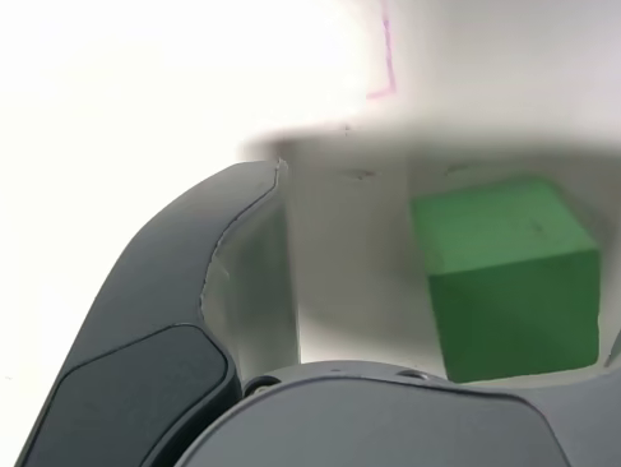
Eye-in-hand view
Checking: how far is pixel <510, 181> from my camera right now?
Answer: It's roughly 149mm from the lens.
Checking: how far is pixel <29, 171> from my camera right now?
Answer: It's roughly 161mm from the lens.
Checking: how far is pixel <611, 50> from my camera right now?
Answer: It's roughly 131mm from the lens.
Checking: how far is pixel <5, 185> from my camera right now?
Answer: It's roughly 165mm from the lens.
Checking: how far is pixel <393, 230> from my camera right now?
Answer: It's roughly 165mm from the lens.
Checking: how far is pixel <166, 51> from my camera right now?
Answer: It's roughly 138mm from the lens.
